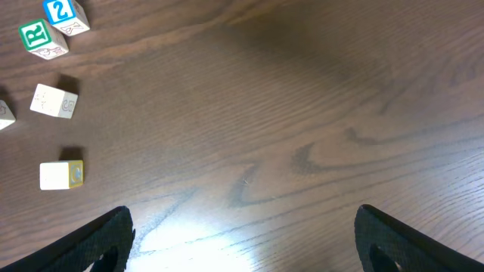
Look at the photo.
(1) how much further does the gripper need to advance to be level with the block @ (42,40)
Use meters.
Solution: 0.218 m.
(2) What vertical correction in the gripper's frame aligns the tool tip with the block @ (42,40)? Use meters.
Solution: Up: 0.055 m.
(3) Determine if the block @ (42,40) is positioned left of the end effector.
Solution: Yes.
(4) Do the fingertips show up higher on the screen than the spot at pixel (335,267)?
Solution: Yes.
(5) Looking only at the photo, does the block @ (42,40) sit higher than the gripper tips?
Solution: Yes.
